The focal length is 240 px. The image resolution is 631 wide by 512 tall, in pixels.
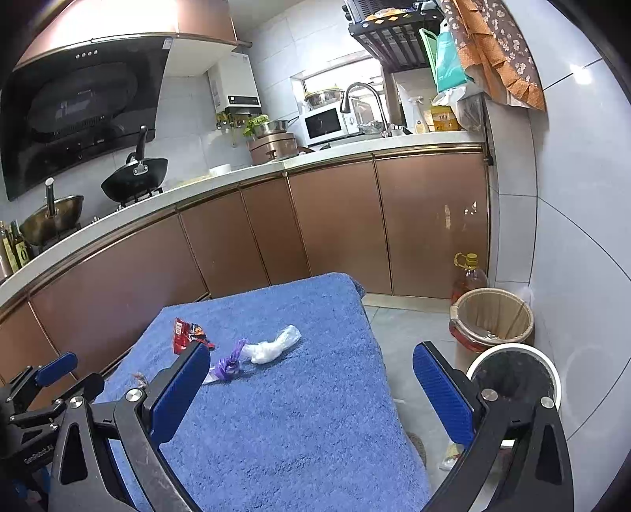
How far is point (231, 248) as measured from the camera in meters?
0.894

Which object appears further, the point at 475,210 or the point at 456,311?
the point at 475,210

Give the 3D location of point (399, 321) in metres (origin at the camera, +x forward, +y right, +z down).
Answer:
(1.076, 0.415, 0.224)

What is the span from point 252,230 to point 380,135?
0.927 meters

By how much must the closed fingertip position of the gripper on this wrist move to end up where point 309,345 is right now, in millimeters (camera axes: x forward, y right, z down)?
(271, -4, 84)

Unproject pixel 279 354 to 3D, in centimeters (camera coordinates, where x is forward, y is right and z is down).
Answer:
(37.8, -5.2, 13.0)

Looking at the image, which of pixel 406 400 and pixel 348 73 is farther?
pixel 348 73

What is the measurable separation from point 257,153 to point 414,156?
1.030 metres

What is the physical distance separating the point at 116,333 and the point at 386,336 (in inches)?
40.62

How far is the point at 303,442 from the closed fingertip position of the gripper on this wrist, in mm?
196

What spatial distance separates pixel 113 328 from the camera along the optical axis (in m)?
0.519

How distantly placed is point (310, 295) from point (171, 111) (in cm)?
139.3

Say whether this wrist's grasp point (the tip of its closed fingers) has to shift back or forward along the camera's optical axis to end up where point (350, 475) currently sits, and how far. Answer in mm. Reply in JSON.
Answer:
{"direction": "forward", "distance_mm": 57}

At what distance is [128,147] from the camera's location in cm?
86.8

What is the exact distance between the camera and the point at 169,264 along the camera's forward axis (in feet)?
2.243

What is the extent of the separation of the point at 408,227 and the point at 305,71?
137.3 centimetres

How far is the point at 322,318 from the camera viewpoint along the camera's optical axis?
0.461 meters

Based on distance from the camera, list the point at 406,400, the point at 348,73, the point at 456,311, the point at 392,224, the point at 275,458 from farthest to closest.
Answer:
the point at 348,73 > the point at 392,224 > the point at 406,400 > the point at 456,311 > the point at 275,458

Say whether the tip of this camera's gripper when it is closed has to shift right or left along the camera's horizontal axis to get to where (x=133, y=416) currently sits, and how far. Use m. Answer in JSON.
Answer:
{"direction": "left", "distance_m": 0.056}

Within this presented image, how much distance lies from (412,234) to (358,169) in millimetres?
352

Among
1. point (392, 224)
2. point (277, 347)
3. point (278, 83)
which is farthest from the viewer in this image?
point (278, 83)

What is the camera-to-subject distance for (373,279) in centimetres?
114.6

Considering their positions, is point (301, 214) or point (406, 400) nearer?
point (406, 400)

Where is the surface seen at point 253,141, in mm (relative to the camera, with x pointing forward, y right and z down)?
(1415, -385, -889)

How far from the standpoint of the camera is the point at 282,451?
0.752ft

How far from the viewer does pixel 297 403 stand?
0.295 meters

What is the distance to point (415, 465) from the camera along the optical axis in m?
0.178
